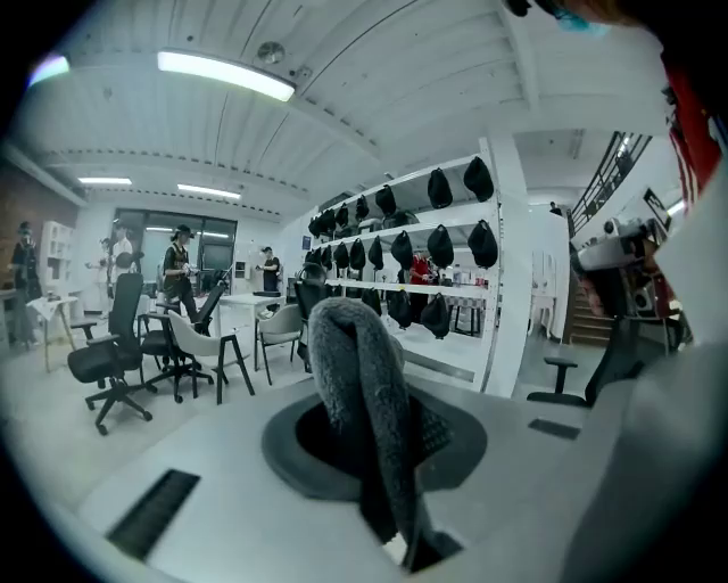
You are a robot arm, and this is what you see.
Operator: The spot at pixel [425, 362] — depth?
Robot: about 173.3 centimetres
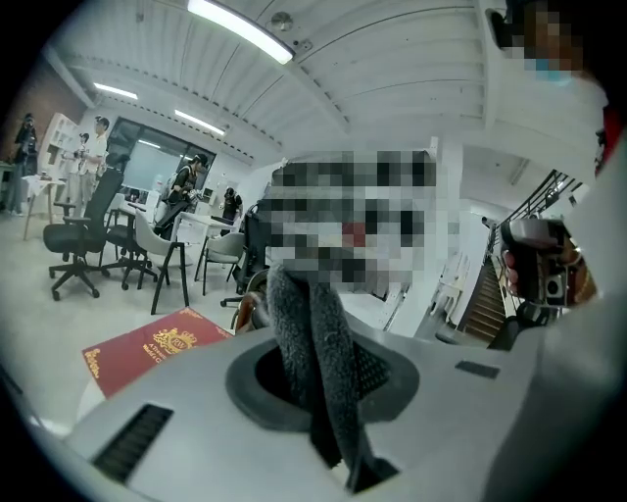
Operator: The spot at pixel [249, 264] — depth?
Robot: about 130.3 centimetres
